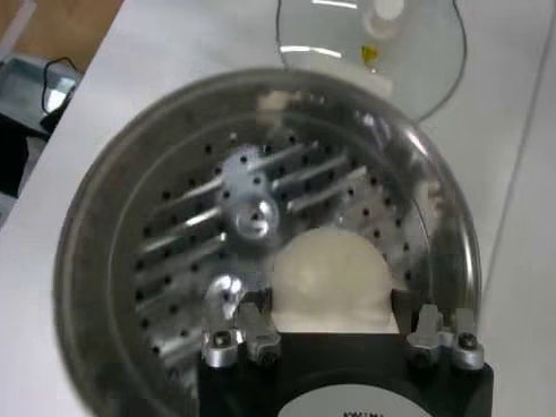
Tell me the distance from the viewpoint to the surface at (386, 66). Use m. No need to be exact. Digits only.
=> 0.53
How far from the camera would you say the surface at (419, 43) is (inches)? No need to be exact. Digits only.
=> 21
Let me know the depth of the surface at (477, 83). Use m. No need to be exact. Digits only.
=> 0.53
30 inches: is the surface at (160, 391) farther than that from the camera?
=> nope
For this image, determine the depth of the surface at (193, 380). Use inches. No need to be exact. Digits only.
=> 12
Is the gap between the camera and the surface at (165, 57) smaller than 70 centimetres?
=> yep
